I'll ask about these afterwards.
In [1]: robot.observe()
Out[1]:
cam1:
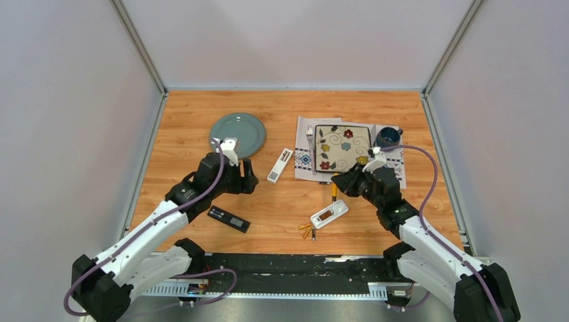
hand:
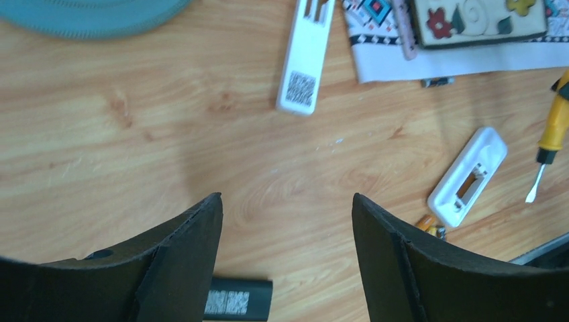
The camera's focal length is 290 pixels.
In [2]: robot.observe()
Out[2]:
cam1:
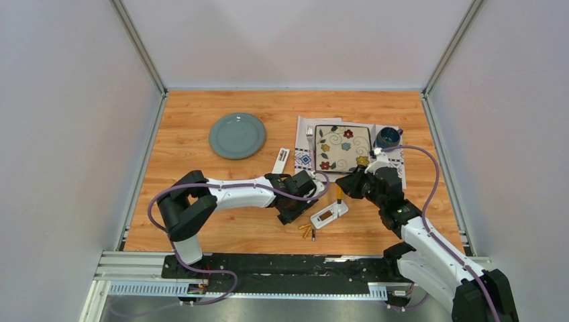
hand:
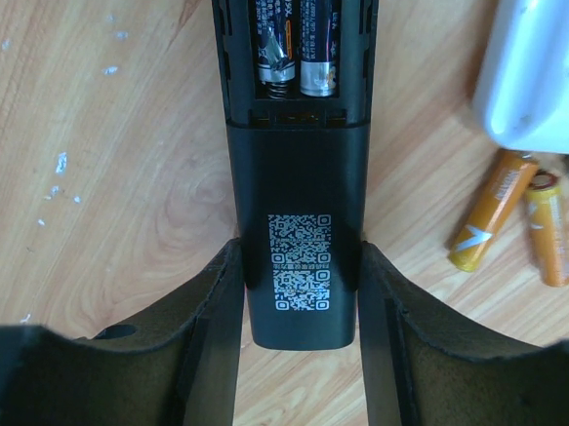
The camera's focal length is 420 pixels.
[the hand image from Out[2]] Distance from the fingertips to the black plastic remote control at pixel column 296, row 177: 4.0 centimetres.
